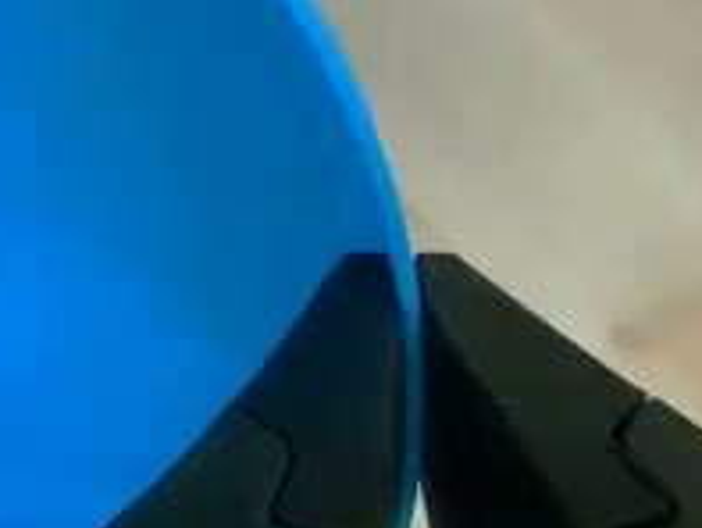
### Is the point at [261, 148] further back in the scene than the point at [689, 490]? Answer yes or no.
Yes.

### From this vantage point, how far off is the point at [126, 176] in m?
About 0.135 metres.

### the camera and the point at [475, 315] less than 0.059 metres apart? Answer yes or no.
No.

